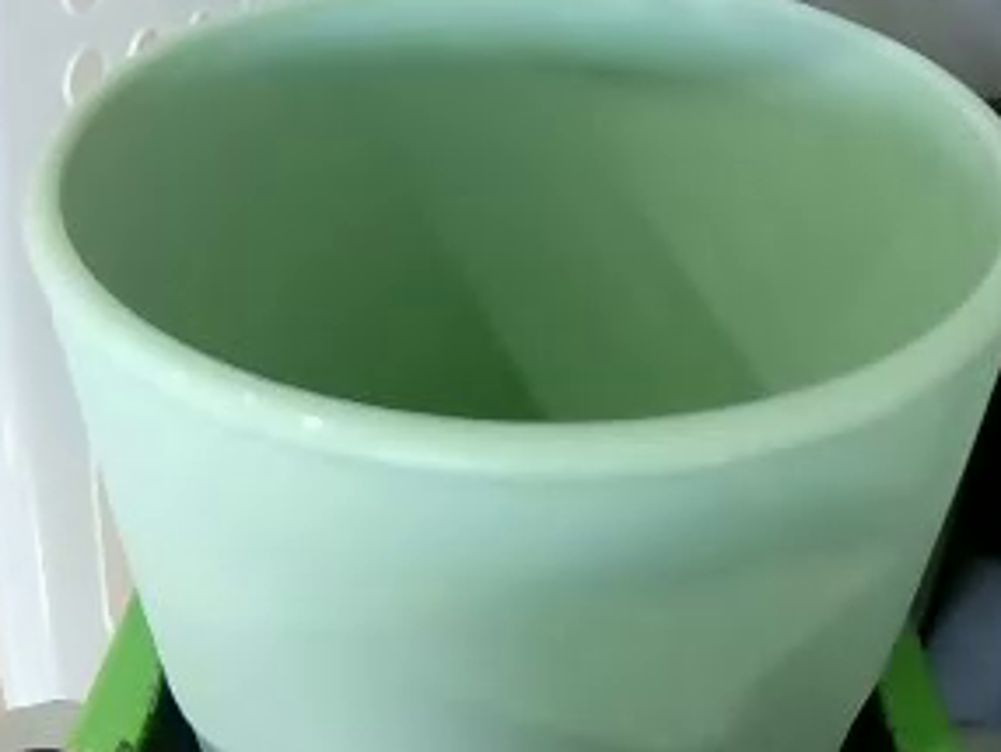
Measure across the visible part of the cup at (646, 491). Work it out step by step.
Actual size ≈ 6.0 cm
Endpoints: (110, 491), (950, 491)
Size in pixels = 950 - 110 = 840 px
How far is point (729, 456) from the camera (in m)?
0.068
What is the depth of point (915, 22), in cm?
16.8
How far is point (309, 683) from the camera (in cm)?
8.5
